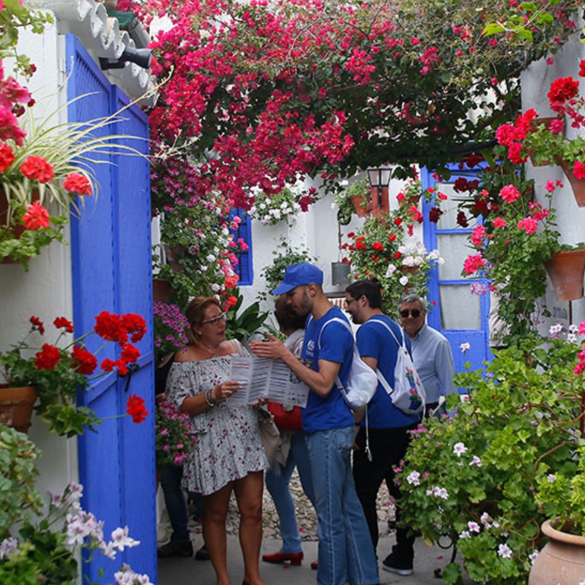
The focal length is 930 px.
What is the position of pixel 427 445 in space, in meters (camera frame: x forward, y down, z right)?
(5.52, 0.91, 0.81)

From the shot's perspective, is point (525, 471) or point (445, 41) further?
point (445, 41)

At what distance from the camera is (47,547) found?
9.58ft

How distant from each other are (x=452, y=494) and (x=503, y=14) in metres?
2.89

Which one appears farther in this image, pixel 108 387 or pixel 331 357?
pixel 331 357

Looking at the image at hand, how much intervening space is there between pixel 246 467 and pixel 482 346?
340 inches

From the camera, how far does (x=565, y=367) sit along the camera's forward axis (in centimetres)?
505

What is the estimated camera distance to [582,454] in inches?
163

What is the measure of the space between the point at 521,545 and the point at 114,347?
2238 millimetres

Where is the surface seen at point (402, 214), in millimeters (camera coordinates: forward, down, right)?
(14018, -1177, 1671)

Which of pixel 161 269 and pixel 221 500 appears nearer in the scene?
pixel 221 500

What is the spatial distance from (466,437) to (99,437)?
7.48 feet

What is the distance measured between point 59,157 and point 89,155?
2.71 ft

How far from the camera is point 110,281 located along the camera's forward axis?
4.17 metres

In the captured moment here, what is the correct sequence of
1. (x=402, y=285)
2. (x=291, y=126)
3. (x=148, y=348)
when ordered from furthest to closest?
(x=402, y=285) > (x=291, y=126) > (x=148, y=348)

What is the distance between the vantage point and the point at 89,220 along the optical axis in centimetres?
368

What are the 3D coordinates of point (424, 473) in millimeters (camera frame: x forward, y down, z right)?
(5485, 1070, 780)

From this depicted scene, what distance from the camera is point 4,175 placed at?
2867 millimetres

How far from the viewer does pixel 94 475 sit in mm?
3609

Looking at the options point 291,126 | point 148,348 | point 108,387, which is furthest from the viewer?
point 291,126

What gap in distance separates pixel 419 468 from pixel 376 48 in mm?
2756

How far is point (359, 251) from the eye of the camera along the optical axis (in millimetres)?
14163

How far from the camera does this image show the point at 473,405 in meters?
5.02
